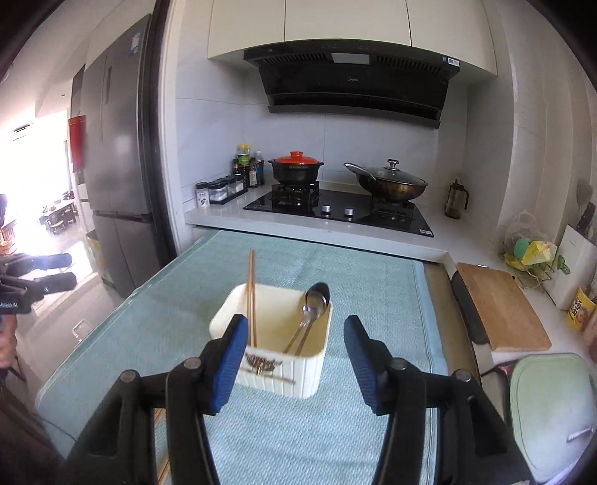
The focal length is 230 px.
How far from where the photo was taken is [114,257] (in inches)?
48.66

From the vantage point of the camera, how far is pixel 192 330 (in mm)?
437

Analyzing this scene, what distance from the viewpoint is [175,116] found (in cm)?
67.5

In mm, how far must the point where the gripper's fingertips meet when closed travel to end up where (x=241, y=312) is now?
258

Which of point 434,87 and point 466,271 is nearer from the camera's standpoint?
point 466,271

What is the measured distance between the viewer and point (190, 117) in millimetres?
762

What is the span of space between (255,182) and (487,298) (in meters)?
1.184

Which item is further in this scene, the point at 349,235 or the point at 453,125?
the point at 453,125

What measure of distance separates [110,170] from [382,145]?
1.464m

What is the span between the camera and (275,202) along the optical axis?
0.974 meters

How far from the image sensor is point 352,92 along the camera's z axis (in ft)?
2.722

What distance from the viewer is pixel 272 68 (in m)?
0.795

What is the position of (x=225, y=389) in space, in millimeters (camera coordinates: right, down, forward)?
(-26, 48, 72)

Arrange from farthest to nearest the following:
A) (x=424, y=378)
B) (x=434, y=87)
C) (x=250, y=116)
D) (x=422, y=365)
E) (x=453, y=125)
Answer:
1. (x=250, y=116)
2. (x=453, y=125)
3. (x=434, y=87)
4. (x=422, y=365)
5. (x=424, y=378)

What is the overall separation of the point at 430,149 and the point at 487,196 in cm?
42.8

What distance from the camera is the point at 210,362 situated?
0.250ft

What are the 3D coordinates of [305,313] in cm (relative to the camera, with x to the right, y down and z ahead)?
(1.6, 8.7, 35.3)

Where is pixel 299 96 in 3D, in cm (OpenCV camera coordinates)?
(2.2, -79.4, 92.6)

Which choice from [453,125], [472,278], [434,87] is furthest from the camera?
[453,125]

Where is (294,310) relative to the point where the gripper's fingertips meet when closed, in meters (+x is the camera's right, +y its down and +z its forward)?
(-0.003, 0.050, 0.244)

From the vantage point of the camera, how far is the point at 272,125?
1147 mm

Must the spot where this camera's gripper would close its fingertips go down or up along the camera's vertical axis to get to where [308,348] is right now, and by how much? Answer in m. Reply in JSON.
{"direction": "down", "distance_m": 0.105}

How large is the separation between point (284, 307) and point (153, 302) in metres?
0.367

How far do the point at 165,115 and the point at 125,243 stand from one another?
0.819 m

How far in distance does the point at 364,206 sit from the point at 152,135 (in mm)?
947

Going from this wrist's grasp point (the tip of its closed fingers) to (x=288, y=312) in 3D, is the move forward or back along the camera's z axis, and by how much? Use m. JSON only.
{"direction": "forward", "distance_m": 0.248}

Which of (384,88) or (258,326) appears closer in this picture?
(258,326)
